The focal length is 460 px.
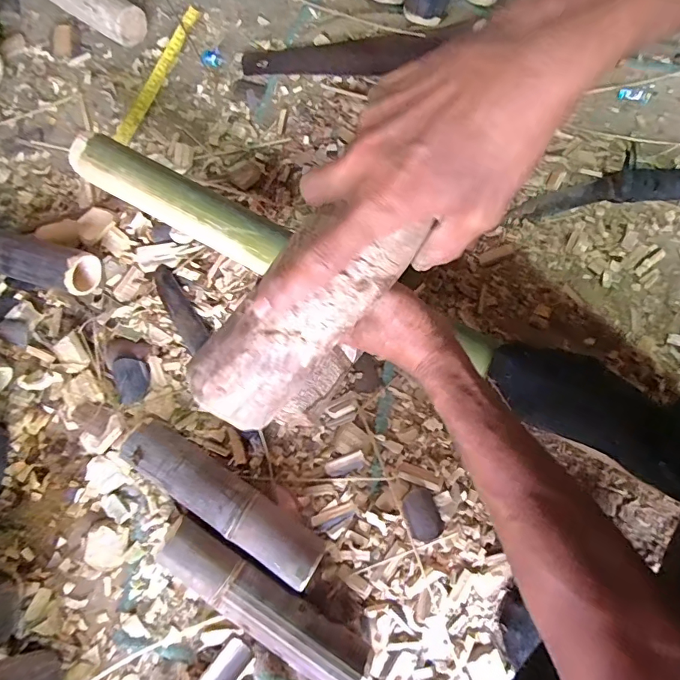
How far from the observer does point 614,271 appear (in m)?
0.602

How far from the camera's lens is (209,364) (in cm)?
28.6

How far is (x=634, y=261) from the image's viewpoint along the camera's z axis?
1.980ft

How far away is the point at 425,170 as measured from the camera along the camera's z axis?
21.4 centimetres

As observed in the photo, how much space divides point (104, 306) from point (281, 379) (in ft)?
1.430

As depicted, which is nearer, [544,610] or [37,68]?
[544,610]

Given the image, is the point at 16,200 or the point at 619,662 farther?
the point at 16,200

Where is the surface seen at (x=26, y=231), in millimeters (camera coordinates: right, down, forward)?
(-432, -151, 645)

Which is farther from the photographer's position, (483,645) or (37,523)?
(37,523)

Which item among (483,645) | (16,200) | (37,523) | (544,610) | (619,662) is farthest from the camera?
(16,200)

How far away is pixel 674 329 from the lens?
1.914 ft

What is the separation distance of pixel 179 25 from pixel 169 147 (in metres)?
0.201

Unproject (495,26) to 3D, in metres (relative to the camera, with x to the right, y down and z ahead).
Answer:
(0.071, -0.144, 0.200)

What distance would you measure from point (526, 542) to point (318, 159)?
1.819 ft

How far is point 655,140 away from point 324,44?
510mm

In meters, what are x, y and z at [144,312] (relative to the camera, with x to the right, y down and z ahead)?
(-0.257, -0.037, 0.615)

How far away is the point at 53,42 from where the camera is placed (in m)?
0.699

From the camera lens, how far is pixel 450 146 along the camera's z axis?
207mm

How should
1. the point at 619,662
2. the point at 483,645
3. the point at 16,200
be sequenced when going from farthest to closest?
the point at 16,200 > the point at 483,645 > the point at 619,662

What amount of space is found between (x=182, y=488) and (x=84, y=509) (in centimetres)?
16.1

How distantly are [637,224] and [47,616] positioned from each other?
2.921 ft

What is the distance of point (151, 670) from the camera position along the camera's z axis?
0.553 metres

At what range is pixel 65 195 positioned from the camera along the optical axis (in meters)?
0.658
